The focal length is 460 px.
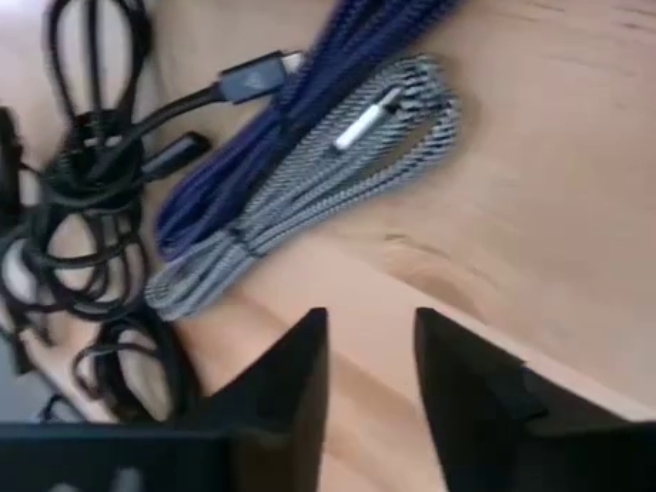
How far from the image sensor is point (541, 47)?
0.11 metres

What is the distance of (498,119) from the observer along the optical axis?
11.7 centimetres

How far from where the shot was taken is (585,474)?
4.6cm

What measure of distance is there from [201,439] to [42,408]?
19.08 inches

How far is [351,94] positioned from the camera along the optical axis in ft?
0.44

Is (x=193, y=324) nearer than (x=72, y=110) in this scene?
No

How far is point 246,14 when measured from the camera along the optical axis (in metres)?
0.16

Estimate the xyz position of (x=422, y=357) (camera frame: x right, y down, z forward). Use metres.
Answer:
(0.020, 0.023, 0.096)

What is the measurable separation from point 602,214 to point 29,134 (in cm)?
32.7

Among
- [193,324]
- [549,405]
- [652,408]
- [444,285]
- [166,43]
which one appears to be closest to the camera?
[549,405]

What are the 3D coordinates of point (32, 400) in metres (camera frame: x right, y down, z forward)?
(-0.286, 0.149, 0.449)

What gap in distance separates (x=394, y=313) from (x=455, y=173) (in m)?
0.05

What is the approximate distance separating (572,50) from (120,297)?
23.0 centimetres

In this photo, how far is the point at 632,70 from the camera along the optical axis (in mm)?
98

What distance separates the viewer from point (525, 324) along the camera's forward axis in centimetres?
12.7

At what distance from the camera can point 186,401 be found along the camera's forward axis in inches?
9.60

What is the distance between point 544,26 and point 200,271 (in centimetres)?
15.1

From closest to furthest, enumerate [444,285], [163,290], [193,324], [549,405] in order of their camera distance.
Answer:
[549,405] → [444,285] → [163,290] → [193,324]

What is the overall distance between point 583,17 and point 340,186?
7.6 cm

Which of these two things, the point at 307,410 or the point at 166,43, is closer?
the point at 307,410

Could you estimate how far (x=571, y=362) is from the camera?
0.400ft

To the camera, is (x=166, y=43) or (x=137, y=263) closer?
(x=166, y=43)

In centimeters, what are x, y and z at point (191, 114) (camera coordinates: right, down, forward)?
(-5.6, -5.4, 19.0)
